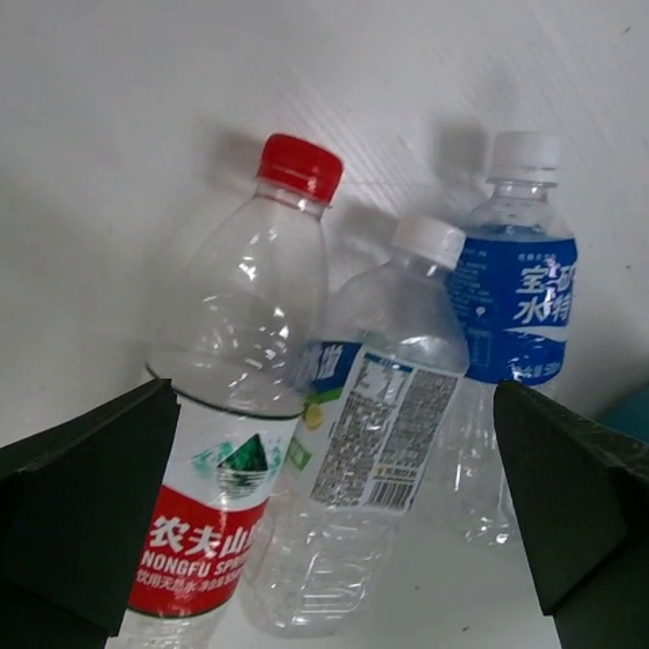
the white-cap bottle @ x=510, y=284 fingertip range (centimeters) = 11.9
